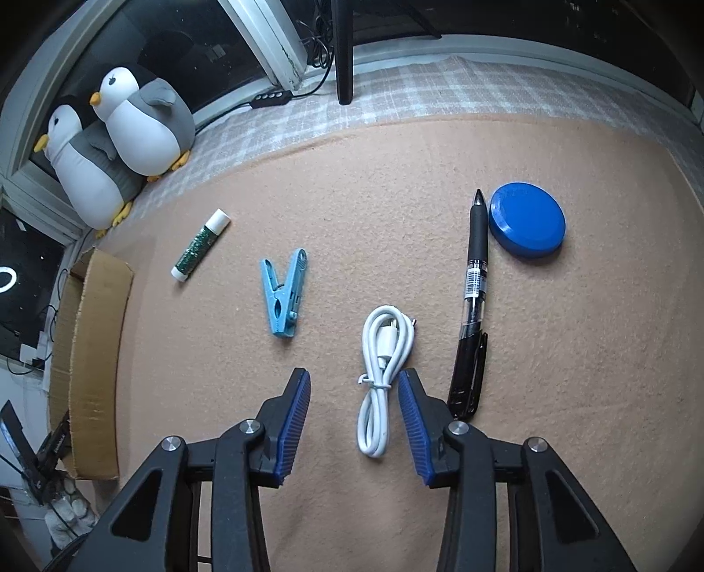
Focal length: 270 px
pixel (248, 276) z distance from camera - 18.8 cm
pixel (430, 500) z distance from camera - 11.4 cm
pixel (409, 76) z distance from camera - 22.7 cm
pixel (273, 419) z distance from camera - 8.2 cm
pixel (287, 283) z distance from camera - 16.1 cm
